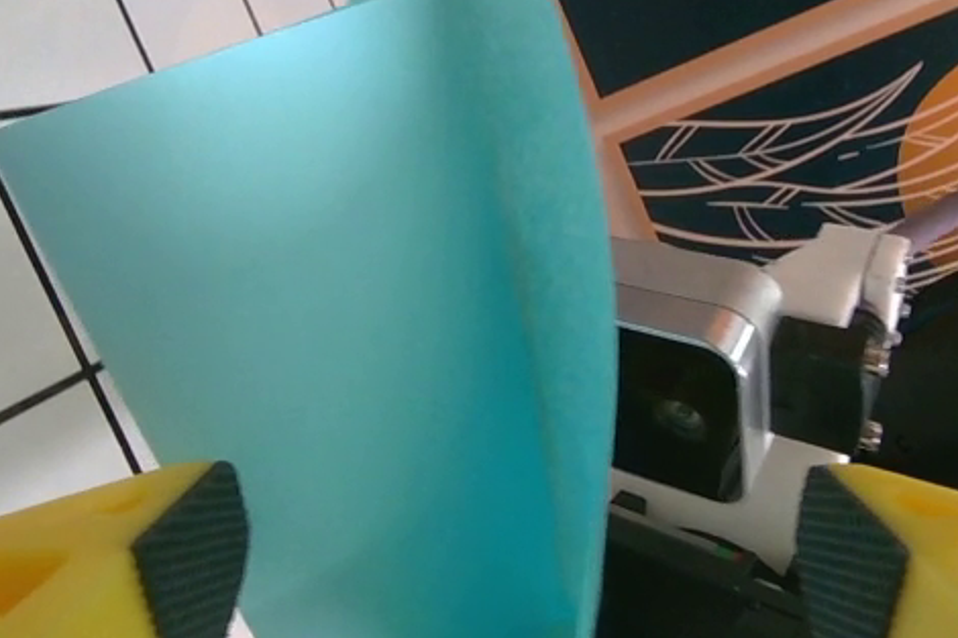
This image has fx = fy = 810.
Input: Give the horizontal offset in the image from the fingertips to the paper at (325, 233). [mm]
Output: left by 28 mm
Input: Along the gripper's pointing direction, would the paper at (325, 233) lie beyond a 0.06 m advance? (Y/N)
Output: N
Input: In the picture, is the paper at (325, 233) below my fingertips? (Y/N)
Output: N
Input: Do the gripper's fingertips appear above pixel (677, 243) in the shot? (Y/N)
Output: N
